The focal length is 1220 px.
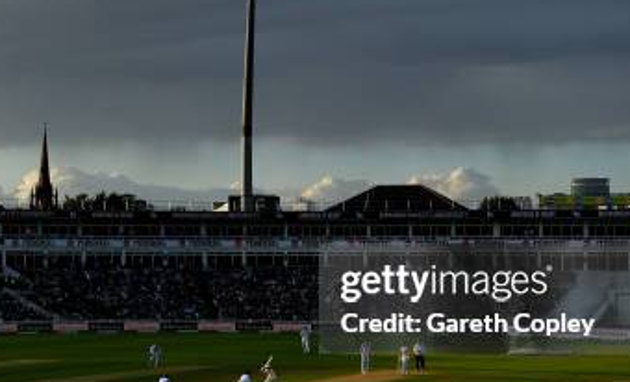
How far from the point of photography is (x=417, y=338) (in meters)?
69.1

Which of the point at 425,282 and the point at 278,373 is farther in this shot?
the point at 425,282

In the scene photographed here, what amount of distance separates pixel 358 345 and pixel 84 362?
1864cm

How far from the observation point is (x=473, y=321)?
7449 centimetres

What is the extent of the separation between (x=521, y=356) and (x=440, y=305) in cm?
540

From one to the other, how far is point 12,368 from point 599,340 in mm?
35154

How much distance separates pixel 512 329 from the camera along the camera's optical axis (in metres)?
71.3

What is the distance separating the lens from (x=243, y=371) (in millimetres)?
63402

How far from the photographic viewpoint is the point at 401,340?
242 ft

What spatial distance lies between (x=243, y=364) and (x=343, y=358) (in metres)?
6.52

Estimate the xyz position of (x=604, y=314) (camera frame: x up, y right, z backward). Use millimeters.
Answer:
(-7602, 17818, -77041)

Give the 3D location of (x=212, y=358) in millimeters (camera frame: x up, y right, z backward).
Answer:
(-10094, -6183, -73239)

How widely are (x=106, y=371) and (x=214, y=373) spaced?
568cm

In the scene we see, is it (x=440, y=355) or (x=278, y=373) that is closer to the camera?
(x=278, y=373)

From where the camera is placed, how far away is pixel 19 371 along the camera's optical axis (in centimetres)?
6234

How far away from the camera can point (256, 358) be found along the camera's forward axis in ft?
240

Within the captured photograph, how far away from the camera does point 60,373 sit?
61.6 metres

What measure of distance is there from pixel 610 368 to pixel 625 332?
12.4 metres

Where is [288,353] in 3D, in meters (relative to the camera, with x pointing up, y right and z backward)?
(-10.26, -1.71, -77.43)

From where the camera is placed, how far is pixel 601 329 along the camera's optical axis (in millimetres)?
76325
